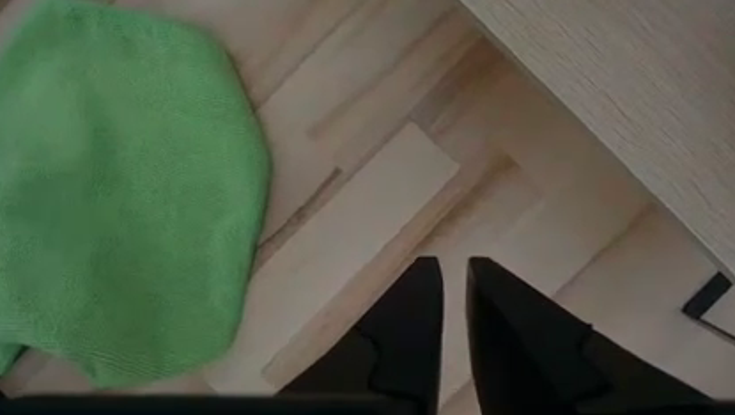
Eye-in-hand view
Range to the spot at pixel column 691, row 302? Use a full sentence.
In camera coordinates, the spot at pixel column 691, row 302 has a depth of 324 mm.
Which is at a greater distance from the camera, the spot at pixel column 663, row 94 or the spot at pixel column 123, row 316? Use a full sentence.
Ranking the spot at pixel column 663, row 94 and the spot at pixel column 123, row 316 by depth, the farther comes out as the spot at pixel column 123, row 316.
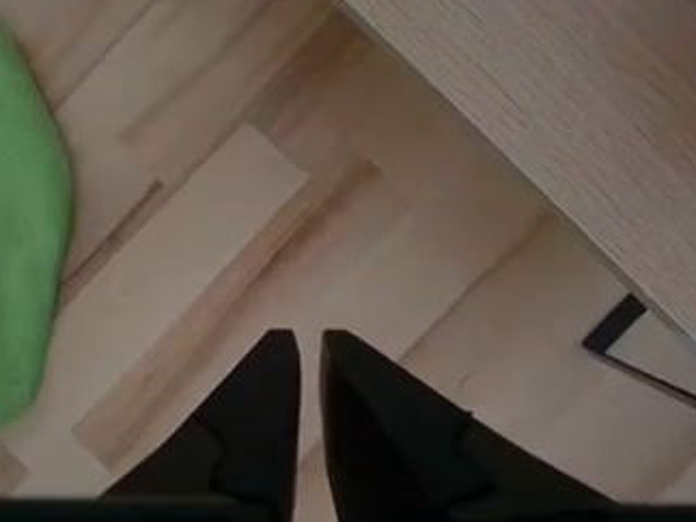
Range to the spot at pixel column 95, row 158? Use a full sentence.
In camera coordinates, the spot at pixel column 95, row 158 has a depth of 326 mm.
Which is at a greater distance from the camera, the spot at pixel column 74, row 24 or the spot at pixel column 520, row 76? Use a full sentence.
Ranking the spot at pixel column 74, row 24 and the spot at pixel column 520, row 76 by depth, the farther comes out as the spot at pixel column 74, row 24.
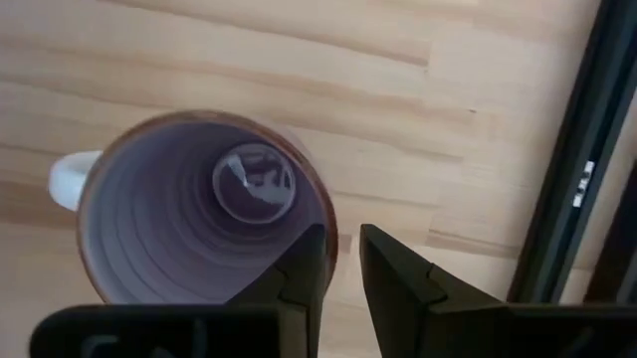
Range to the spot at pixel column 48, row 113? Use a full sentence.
In camera coordinates, the spot at pixel column 48, row 113 has a depth of 199 mm.
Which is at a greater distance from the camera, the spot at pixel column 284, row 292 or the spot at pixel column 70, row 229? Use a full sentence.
Ranking the spot at pixel column 284, row 292 and the spot at pixel column 70, row 229 by depth, the farther comes out as the spot at pixel column 70, row 229.
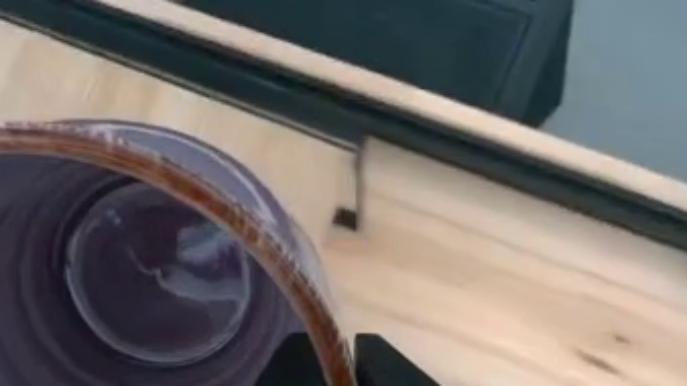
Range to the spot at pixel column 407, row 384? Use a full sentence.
In camera coordinates, the spot at pixel column 407, row 384 has a depth of 84 mm.
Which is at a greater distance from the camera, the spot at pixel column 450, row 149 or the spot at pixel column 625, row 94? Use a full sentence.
Ranking the spot at pixel column 450, row 149 and the spot at pixel column 625, row 94 by depth, the farther comes out as the spot at pixel column 625, row 94.
